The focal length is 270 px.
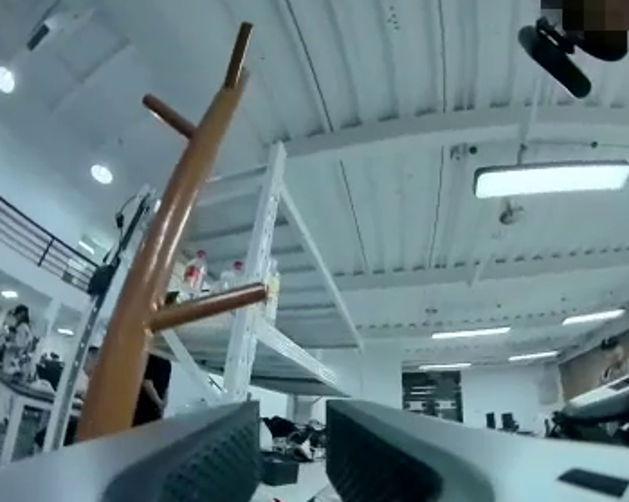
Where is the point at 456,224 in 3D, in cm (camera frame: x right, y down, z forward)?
(132.5, -26.5, 241.4)

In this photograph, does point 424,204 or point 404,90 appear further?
point 424,204

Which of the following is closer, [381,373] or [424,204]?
[424,204]

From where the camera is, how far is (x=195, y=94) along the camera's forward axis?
1.451m

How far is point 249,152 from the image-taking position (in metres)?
1.787

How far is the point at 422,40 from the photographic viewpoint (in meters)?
1.214

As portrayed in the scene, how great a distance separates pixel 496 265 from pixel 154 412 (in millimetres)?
3667

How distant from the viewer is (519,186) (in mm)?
1511

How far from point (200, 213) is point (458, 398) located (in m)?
5.739

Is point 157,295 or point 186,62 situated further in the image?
point 186,62

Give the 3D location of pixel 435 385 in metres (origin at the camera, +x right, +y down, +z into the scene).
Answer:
(2.446, 2.642, 4.830)

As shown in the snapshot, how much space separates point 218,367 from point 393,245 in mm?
2118

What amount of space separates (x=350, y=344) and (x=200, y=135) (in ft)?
7.015

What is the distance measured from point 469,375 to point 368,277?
11.839 feet

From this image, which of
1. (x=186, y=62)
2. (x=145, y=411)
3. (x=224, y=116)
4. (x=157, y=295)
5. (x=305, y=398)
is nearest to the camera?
(x=157, y=295)

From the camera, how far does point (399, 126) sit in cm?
157.8

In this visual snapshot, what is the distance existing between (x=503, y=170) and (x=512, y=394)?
5.132m

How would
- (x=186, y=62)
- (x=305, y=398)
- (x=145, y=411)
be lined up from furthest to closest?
(x=305, y=398)
(x=145, y=411)
(x=186, y=62)

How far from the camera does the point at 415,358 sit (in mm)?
4857

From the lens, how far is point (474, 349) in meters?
4.730

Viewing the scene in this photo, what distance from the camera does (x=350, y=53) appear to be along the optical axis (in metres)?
1.310

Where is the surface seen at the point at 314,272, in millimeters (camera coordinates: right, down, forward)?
(0, 95, 1198)

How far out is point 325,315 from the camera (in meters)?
1.623
